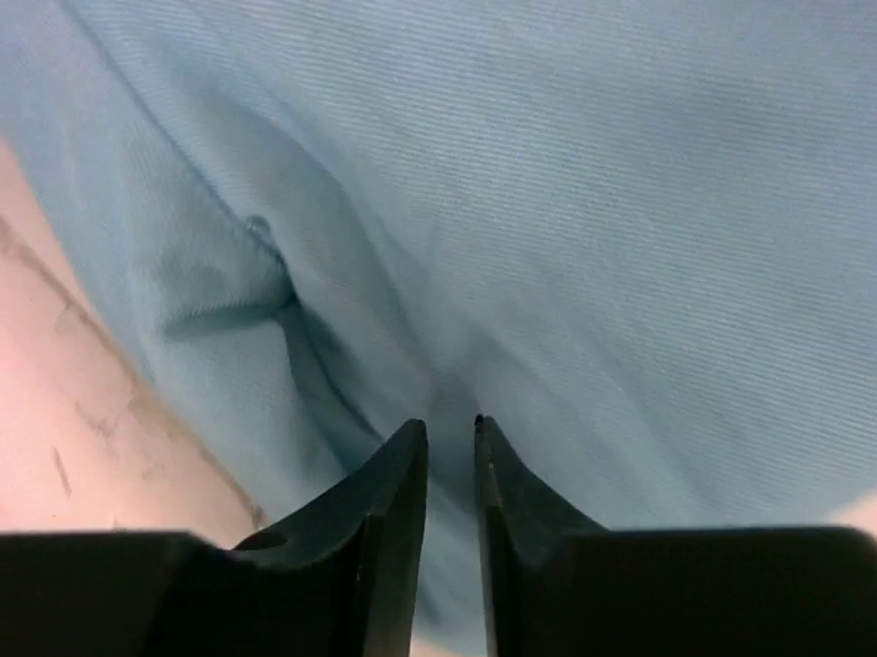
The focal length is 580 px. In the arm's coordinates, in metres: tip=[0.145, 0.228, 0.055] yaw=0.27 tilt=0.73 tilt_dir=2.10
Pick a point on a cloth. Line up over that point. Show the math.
Cloth: at (622, 227)
Spot straight below the gripper: (457, 422)
Error right in the picture ~ 0.041 m
Error up in the picture ~ 0.051 m
Picture right, in the arm's axes = (cos(yaw), sin(yaw)) = (cos(0.27), sin(0.27)) = (0.964, 0.267)
Picture up, in the arm's axes = (-sin(yaw), cos(yaw)) = (-0.267, 0.964)
Move = error right * picture right + error up * picture up = 0.041 * (0.964, 0.267) + 0.051 * (-0.267, 0.964) = (0.026, 0.060) m
New position = tip + move = (0.145, 0.228) + (0.026, 0.060) = (0.171, 0.288) m
Length of the move = sqrt(0.026**2 + 0.060**2) = 0.065 m
Already lined up (within 0.02 m)? 0.065 >= 0.02, so no
